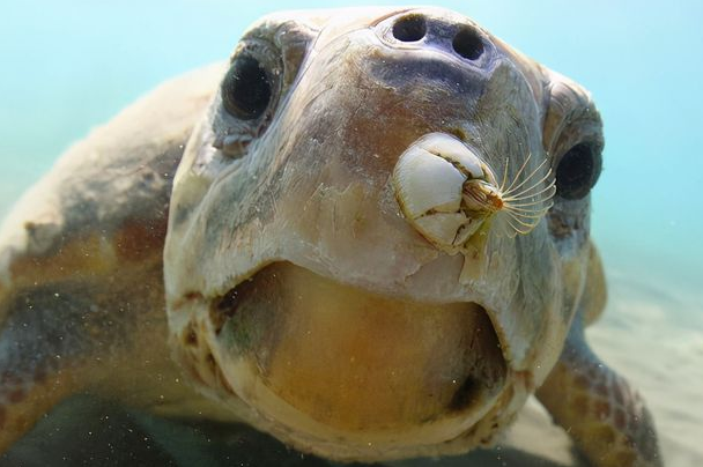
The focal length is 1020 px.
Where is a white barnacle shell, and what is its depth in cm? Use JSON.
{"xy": [438, 190], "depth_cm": 34.6}
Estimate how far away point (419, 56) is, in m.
0.392
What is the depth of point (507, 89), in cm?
42.0
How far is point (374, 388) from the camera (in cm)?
39.5
